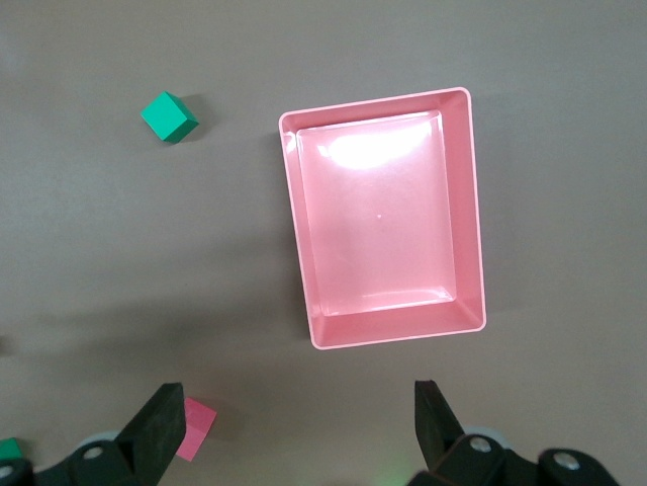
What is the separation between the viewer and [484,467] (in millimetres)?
95

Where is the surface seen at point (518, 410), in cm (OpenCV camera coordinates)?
(32.7, 28.3, 66.1)

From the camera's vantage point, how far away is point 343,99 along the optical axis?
57.9cm

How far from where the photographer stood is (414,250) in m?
0.616

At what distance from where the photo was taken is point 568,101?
0.568 m

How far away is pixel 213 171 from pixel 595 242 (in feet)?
1.983

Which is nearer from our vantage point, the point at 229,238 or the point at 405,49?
the point at 405,49

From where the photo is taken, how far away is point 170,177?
0.608 m

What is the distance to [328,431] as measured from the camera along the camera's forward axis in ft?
2.231

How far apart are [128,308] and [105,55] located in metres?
0.395

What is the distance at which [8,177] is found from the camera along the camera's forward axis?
0.615 m

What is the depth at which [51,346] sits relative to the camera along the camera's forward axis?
666 millimetres

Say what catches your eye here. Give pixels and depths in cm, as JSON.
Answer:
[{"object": "pink bin", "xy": [464, 203], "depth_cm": 54.3}]

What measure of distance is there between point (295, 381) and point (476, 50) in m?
0.588

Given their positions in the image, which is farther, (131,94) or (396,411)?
(396,411)

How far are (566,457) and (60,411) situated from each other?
2.737 feet

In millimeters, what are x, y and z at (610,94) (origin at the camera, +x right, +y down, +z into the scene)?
(414, -218, 565)
